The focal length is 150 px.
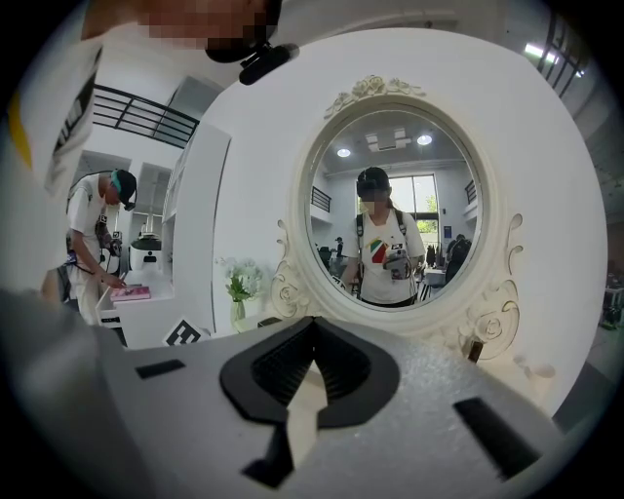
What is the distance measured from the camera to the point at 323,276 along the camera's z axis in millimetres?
394

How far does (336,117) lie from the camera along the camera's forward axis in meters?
0.36

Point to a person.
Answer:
(98, 234)

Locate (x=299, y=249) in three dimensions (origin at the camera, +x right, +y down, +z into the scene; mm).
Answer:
(-39, 7, 412)

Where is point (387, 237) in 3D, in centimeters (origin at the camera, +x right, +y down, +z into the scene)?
(18.1, -2.2, 33.7)

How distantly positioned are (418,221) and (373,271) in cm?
16.1

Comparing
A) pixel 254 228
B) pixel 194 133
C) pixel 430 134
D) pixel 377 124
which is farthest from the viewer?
pixel 194 133

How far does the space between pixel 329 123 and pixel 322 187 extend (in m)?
0.21

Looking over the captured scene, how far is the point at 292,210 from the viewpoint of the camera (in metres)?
0.43

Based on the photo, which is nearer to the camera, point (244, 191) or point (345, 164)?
point (345, 164)

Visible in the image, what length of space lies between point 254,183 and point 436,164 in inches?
25.96

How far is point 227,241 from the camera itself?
0.72 meters

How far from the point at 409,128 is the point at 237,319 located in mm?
814

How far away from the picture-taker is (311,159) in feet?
1.38

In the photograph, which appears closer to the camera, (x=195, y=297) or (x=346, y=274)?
(x=346, y=274)

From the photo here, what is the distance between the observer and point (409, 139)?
30.8cm

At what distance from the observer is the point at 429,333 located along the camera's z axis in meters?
0.23

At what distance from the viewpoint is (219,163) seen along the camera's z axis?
85.0 cm

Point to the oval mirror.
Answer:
(396, 185)
